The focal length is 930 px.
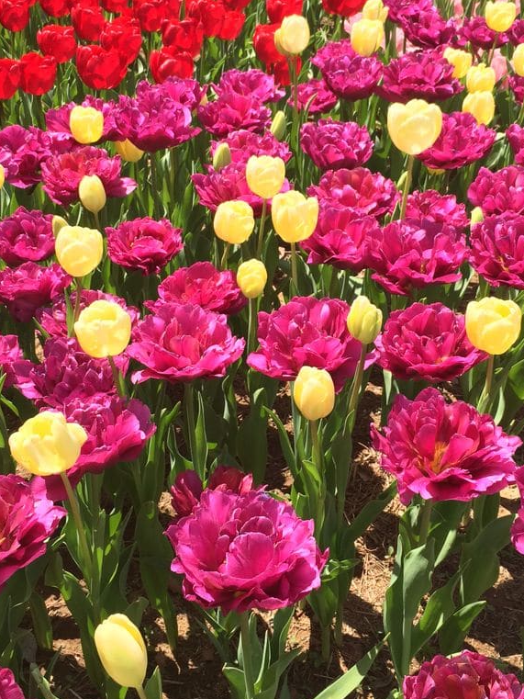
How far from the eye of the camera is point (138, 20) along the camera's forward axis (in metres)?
3.34

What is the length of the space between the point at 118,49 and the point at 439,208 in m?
1.28

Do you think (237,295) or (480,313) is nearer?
(480,313)

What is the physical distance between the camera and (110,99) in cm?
339

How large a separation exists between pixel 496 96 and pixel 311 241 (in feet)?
5.97

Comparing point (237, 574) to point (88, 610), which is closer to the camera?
point (237, 574)

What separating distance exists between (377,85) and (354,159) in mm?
409

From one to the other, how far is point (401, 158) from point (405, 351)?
1.58m

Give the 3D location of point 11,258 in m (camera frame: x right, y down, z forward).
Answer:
(-0.59, -0.21, 2.17)

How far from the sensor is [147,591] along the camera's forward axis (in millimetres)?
1904

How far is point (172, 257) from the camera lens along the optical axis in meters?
2.49

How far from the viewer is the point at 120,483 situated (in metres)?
2.03

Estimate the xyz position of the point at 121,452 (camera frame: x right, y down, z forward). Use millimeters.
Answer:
(-236, 172, 1581)

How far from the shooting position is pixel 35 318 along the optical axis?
7.55ft

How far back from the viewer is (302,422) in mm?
1969

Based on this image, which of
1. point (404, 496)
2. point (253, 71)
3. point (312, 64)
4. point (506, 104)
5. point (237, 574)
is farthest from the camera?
point (312, 64)

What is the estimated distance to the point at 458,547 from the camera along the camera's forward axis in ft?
6.86

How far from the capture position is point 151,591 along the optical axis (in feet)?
6.20

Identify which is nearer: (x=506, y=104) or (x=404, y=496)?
(x=404, y=496)

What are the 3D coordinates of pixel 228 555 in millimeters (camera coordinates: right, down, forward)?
(-46, 279, 1279)

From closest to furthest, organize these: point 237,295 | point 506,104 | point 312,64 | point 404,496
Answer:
point 404,496, point 237,295, point 506,104, point 312,64

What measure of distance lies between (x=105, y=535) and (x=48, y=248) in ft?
2.28

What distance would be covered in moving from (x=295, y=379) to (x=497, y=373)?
0.59 meters
